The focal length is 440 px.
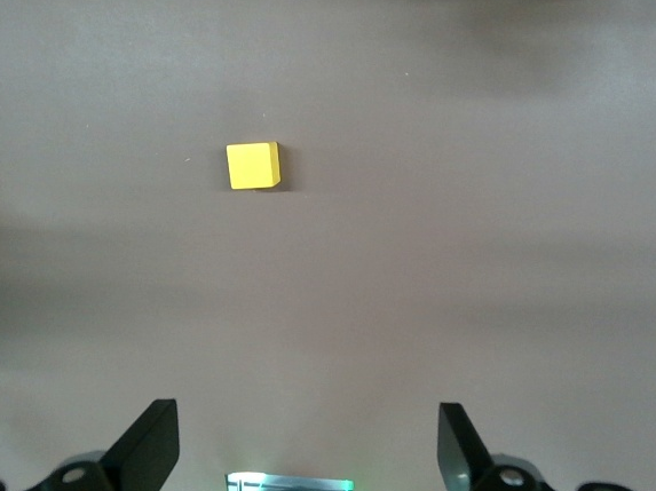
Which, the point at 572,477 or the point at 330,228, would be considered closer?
the point at 330,228

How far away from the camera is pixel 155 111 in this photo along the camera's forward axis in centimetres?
54.6

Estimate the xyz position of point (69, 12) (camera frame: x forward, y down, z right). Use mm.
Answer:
(524, -271, -300)

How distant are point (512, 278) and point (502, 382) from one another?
0.154m

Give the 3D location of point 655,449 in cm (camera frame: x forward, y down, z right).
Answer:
(61.3, 29.3, 47.1)

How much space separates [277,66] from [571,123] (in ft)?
1.148

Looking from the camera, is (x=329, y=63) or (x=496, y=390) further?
(x=496, y=390)

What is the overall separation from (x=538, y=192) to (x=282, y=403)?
452mm

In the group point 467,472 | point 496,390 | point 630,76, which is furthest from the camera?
point 496,390

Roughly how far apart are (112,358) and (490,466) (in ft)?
2.137

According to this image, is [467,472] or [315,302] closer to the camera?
[467,472]

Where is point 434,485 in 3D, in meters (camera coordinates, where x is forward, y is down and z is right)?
(0.661, 0.367, 0.162)

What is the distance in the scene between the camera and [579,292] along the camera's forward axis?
1.841 ft

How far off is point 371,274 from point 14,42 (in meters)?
0.513

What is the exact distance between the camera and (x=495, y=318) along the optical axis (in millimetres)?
581

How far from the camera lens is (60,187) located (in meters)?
0.582

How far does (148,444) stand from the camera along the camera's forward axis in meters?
0.127

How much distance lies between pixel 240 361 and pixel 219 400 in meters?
0.076

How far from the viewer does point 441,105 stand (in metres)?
0.516

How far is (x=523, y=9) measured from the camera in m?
0.481

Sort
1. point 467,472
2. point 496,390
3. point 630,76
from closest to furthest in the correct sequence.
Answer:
point 467,472, point 630,76, point 496,390

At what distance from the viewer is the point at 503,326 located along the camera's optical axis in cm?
58.3

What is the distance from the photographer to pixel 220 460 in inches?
26.80
